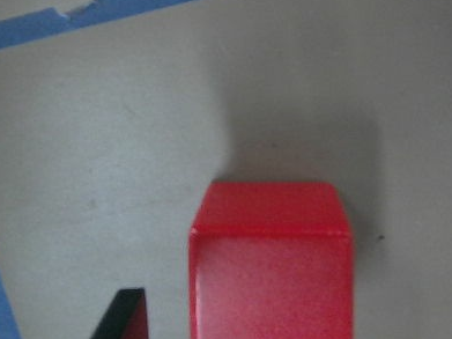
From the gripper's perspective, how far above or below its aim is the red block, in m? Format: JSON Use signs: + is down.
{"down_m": -0.015}
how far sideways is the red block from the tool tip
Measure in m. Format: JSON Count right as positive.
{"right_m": -0.011}
